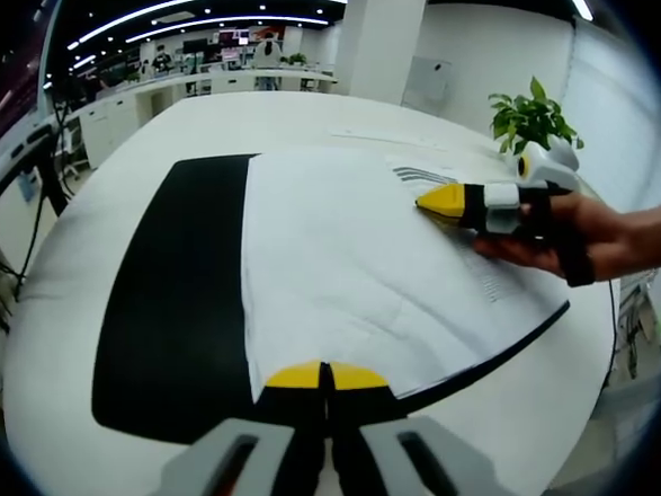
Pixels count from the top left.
The camera sees the black cover at x=176, y=300 at a depth of five inches.
Between the blank page at x=344, y=264 and point x=231, y=79, the more distant from the lens is point x=231, y=79.
The range from the camera to point x=455, y=79 is eighty-four inches.
Along the camera's viewing axis, point x=420, y=169 is thirteen inches out.
